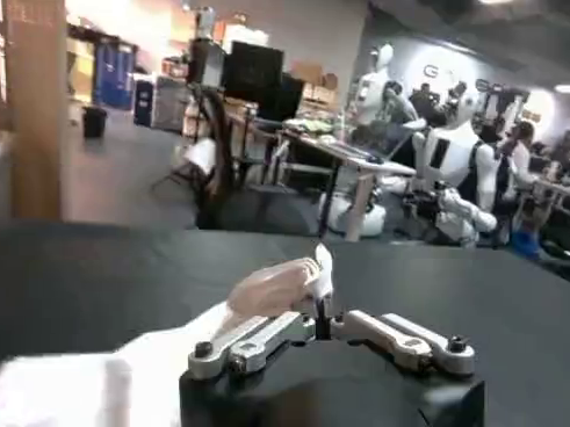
Give me the direct distance from the spot at pixel (567, 200) to the spot at pixel (546, 335). Give it in cm. Digits only.
Answer:
350.0
Give me the direct distance from the spot at pixel (180, 187) to the spot at pixel (546, 323). Give it in cm. Digits only.
Answer:
348.1
Give me the direct distance from the spot at pixel (132, 282) to the spot at pixel (410, 272). Give it in cm. Digits only.
Answer:
42.8
